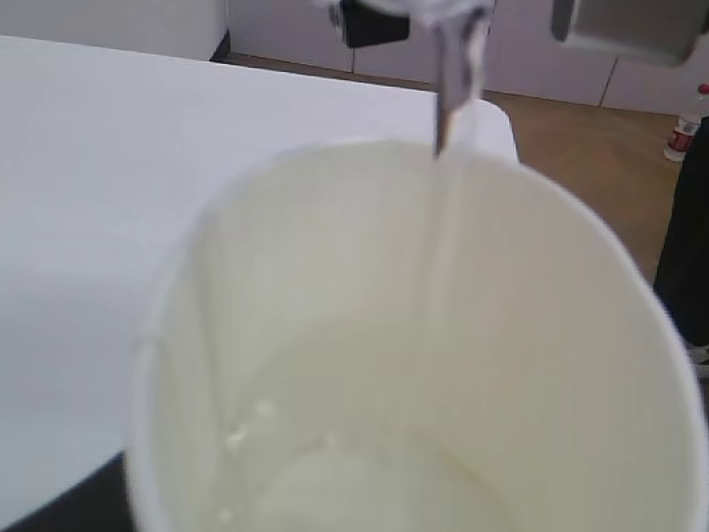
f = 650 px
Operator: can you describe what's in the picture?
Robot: a big off-white container fills the front, with a blurry gripper part above its rim, a white surface behind it, and a brown floor with a red-capped bottle in the background.
Operator: Depth ordering question: the point at <576, 136> in front of the spot at <112, 195> relative to the camera?
Robot: no
Operator: The point at <576, 136> from the spot at <583, 171>, distance? (in m)
Robot: roughly 0.20 m
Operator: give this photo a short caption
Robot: a close-up look into a pale round container beside a white surface.
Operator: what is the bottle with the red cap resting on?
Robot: the bottle is on the brown floor.
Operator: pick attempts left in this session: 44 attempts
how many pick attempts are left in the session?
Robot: 44 attempts
Operator: What's the distance from my viewpoint to the spot at <284, 40>? (in m)
Robot: roughly 2.11 m
Operator: How far back from the lens is the spot at <583, 171>? (in m)
Robot: roughly 1.85 m
